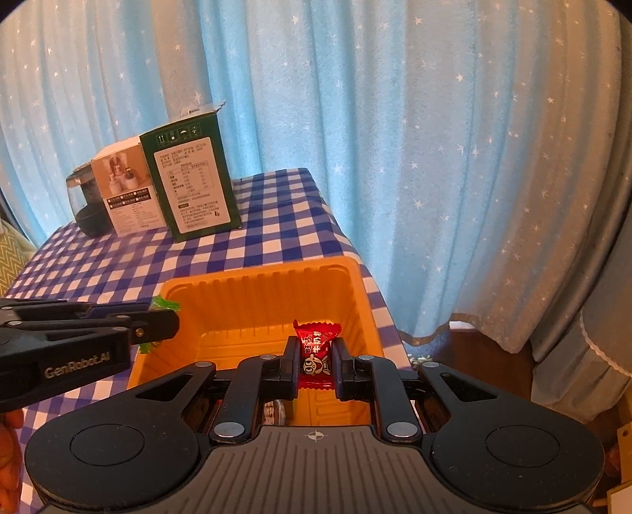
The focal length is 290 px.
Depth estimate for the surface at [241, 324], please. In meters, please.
0.327 m
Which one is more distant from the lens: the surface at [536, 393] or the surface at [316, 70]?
the surface at [536, 393]
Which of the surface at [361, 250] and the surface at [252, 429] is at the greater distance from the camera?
the surface at [361, 250]
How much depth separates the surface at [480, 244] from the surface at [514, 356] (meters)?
0.163 m
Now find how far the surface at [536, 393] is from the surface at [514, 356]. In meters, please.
0.209 m
